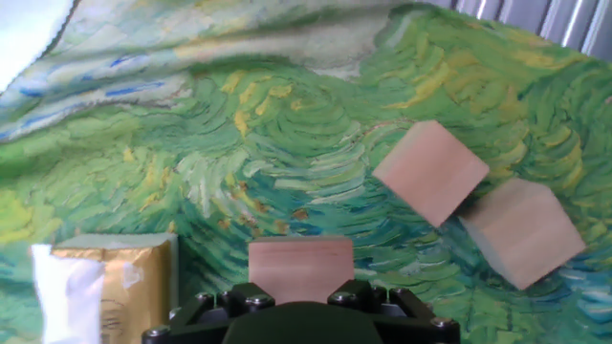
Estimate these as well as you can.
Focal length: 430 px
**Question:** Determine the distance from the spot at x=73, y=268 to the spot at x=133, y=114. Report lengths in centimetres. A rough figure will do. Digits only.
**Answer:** 14

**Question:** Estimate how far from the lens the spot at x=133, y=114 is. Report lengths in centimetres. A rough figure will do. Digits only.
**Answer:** 39

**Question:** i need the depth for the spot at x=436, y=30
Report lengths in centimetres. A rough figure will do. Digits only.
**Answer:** 38

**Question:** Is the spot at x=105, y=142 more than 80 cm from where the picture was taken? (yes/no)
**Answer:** no

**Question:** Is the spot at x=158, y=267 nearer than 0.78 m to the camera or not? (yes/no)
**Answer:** yes

